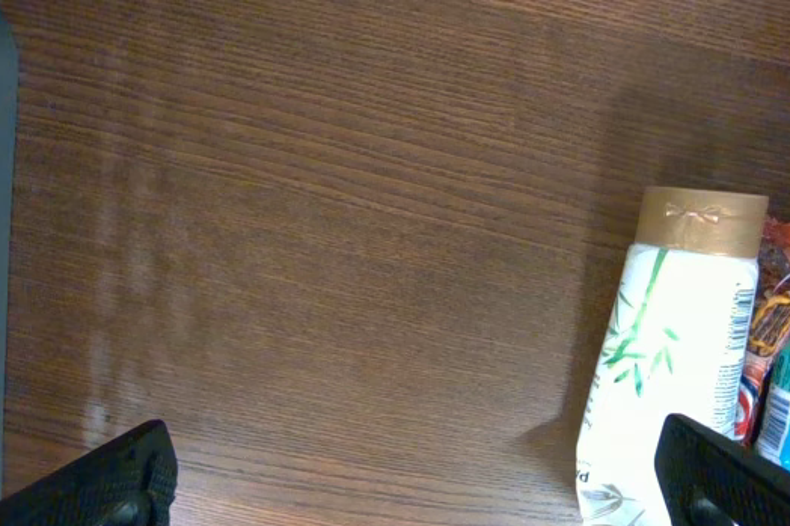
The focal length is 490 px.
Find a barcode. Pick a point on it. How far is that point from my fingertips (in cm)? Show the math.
Where the fingertips would meet: pixel (414, 445), depth ~ 9.5 cm
Barcode: pixel (744, 296), depth ~ 19.7 cm
Forward = object depth - fingertip depth = 19.7 - 9.5 = 10.2 cm
Right of the fingertips ~ 13.3 cm
Down from the fingertips ~ -2.4 cm
Straight-line distance = sqrt(forward**2 + right**2 + down**2) = sqrt(10.2**2 + 13.3**2 + (-2.4)**2) = 16.9 cm
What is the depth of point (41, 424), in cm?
27.2
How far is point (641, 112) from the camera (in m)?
0.234
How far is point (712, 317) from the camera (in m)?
0.197
